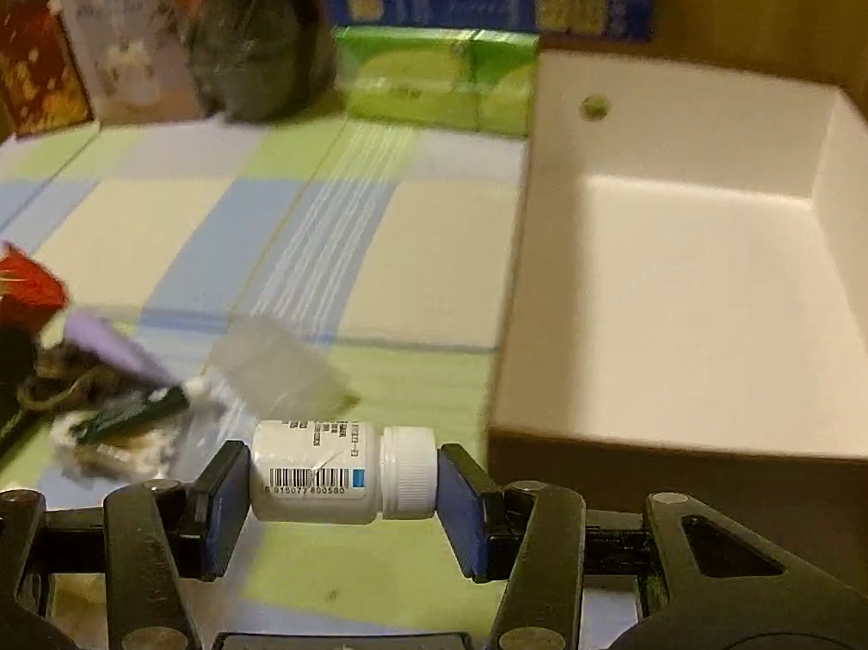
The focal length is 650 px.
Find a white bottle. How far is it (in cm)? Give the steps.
Location: (312, 470)
Edges: (343, 523), (344, 421)
Size in the image = √((344 − 343)² + (523 − 421)²) = 102 px
True size ≈ 2.4 cm
Depth = focal length × true size / size in the image = 650 × 2.4 / 102 = 15.3 cm
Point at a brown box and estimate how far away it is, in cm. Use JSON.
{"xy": [742, 319], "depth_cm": 35.8}
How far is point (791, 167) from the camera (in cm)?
41.7
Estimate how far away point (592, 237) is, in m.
0.43
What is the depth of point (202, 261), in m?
0.48
